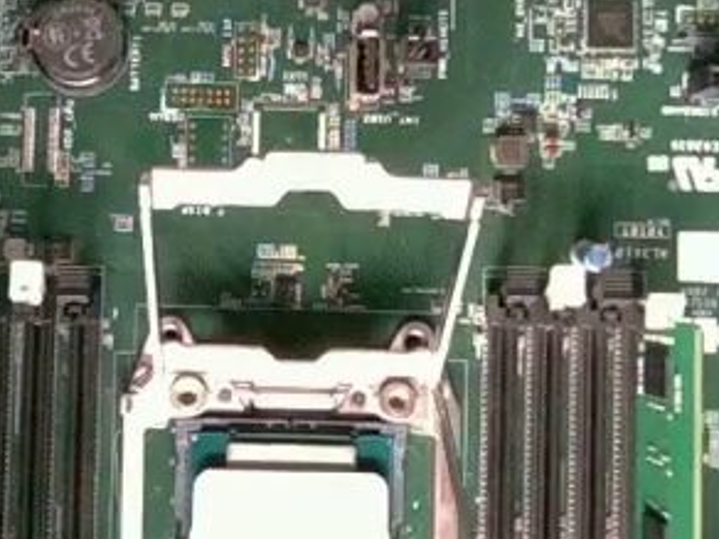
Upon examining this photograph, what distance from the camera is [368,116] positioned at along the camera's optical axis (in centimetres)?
22.4

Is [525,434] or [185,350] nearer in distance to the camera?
[185,350]

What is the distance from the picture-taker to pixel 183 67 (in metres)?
0.220

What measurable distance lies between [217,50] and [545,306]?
9.3cm

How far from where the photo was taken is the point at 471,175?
22.6 centimetres

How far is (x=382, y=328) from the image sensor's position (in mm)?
225

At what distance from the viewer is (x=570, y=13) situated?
229 millimetres

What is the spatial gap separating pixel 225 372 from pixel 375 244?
0.148ft

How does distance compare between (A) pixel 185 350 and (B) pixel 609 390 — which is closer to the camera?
(A) pixel 185 350

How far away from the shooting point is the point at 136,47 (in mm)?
219

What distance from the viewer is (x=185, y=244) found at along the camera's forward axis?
0.220 meters

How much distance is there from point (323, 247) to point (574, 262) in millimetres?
56

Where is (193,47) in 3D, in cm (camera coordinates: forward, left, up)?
(22.0, 3.8, 5.1)

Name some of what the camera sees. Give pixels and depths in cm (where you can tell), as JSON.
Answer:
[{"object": "cpu cover", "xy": [301, 188]}, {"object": "motherboard", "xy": [646, 99], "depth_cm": 23.1}]

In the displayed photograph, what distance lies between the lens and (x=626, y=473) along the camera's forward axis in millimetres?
225

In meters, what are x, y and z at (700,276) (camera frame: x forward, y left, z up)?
(0.232, -0.077, -0.001)

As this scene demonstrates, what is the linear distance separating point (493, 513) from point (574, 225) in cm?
6.8
